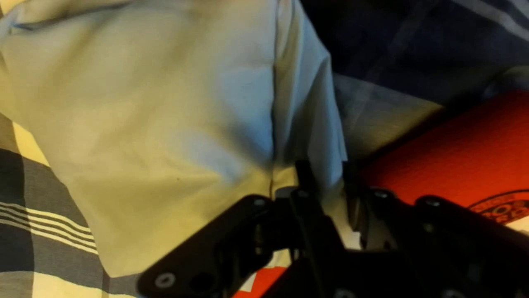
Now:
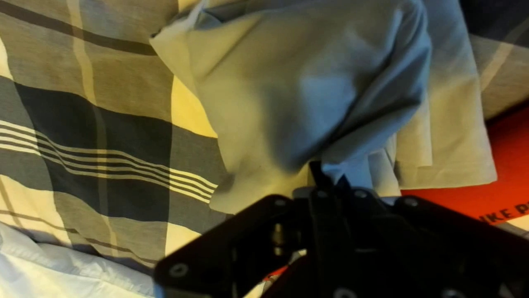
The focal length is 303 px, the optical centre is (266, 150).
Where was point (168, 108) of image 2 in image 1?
[12, 137]
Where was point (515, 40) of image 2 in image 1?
[376, 80]
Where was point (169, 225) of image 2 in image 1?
[36, 275]
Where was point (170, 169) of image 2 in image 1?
[27, 209]
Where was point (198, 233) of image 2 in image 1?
[72, 283]
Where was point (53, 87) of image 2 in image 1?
out of view
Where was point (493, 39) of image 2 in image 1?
[353, 77]
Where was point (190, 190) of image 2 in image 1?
[56, 233]
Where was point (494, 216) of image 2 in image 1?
hidden
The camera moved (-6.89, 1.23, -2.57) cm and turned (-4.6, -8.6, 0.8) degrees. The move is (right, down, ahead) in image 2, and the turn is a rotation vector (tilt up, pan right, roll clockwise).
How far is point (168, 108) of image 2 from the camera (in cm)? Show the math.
In image 1: (12, 137)
Lens distortion: small
With the camera's turn undone = (12, 137) rotated by (4.6, 8.6, -0.8) degrees = (80, 118)
Shift in x = 80 − 168 = -88 px
Pixels from centre = 80 − 266 = -186 px
Depth = (focal length × move right − pixels from centre × move ahead) ÷ shift = (303 × (-6.89) − (-186) × (-2.57)) ÷ (-88) = (-2087.67 − 478.02) ÷ (-88) = -2565.69 ÷ (-88) = 29.2 cm
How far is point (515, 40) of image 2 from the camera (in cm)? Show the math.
In image 1: (376, 80)
Lens distortion: small
With the camera's turn undone = (376, 80) rotated by (4.6, 8.6, -0.8) degrees = (433, 46)
Shift in x = 433 − 515 = -82 px
Pixels from centre = 433 − 266 = 167 px
Depth = (focal length × move right − pixels from centre × move ahead) ÷ shift = (303 × (-6.89) − 167 × (-2.57)) ÷ (-82) = (-2087.67 − (-429.19)) ÷ (-82) = -1658.48 ÷ (-82) = 20.2 cm
